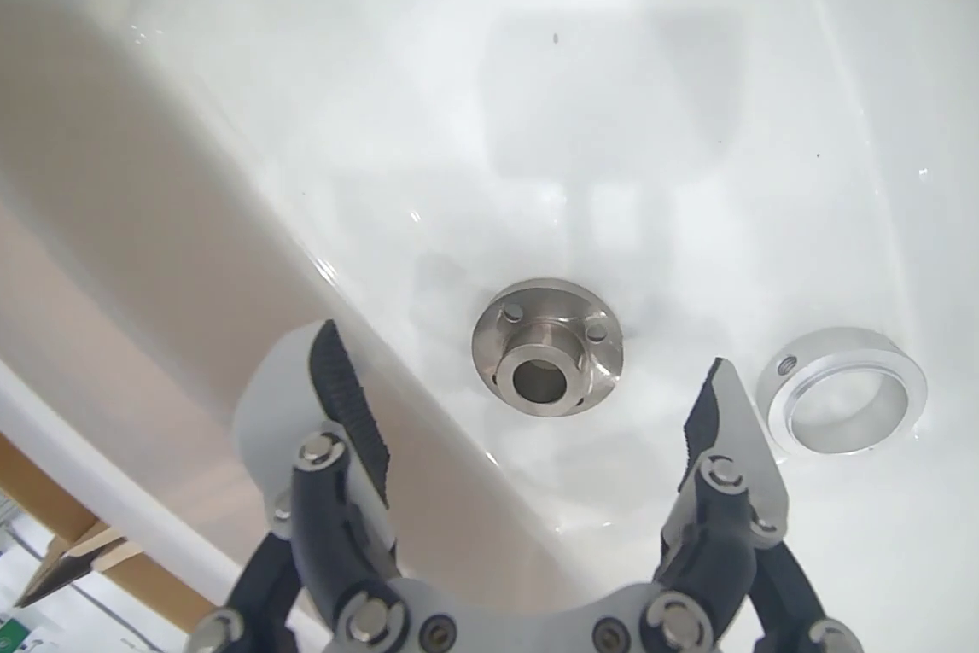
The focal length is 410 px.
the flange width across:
5.2 cm.
